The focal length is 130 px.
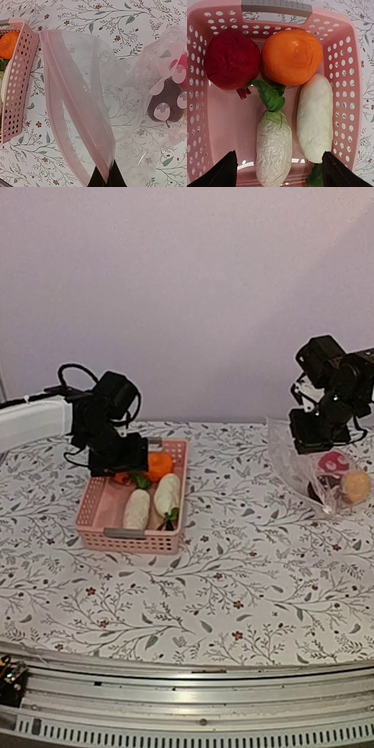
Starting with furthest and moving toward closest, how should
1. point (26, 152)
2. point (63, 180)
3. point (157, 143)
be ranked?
point (26, 152)
point (63, 180)
point (157, 143)

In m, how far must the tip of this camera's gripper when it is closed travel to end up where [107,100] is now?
0.190

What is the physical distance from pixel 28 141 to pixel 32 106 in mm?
99

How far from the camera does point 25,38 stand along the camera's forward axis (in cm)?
25.9

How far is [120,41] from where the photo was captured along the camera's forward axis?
27.9 centimetres

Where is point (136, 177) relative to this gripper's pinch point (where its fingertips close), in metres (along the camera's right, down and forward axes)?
(0.090, 0.151, 0.170)

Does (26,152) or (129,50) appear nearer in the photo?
(129,50)

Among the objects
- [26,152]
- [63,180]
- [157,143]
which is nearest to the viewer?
[157,143]

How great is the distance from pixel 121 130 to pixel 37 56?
27.4 cm

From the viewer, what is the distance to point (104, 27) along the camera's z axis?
0.941 ft

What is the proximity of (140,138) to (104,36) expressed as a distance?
24.4 centimetres

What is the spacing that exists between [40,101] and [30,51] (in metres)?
0.127

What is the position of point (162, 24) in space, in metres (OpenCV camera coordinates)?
(0.163, -0.169, 0.261)

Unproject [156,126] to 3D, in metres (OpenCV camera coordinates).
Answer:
(0.134, 0.072, 0.258)

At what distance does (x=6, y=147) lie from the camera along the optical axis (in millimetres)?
333

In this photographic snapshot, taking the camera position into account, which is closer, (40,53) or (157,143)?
(157,143)

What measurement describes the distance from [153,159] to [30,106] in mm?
323

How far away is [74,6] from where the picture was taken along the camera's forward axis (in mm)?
303

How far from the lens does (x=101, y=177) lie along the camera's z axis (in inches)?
2.57

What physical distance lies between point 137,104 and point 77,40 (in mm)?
198

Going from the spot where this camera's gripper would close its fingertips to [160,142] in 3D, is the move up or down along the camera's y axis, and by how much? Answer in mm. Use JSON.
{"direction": "down", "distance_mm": 57}

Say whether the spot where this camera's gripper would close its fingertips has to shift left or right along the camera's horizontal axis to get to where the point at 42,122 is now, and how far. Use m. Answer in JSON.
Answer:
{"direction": "left", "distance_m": 0.137}

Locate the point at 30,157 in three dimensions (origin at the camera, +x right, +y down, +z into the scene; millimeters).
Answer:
(-180, 177, 315)

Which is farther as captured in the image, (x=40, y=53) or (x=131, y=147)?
(x=40, y=53)

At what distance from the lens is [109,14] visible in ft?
0.937

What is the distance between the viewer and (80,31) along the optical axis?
0.976 feet

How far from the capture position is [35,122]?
31.2 centimetres
